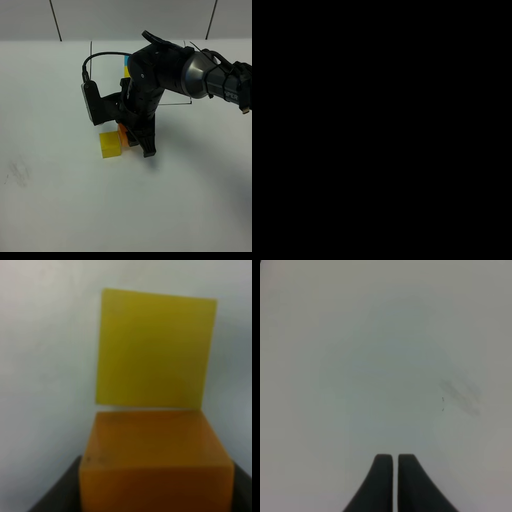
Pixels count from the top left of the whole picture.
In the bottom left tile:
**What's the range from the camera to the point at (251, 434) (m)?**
approx. 0.169 m

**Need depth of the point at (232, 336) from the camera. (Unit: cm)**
approx. 15.7 cm

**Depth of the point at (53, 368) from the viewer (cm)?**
approx. 15.2 cm

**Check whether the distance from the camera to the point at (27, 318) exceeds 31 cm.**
no

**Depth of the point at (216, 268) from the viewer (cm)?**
approx. 14.9 cm

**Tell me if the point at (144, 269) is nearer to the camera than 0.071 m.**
no

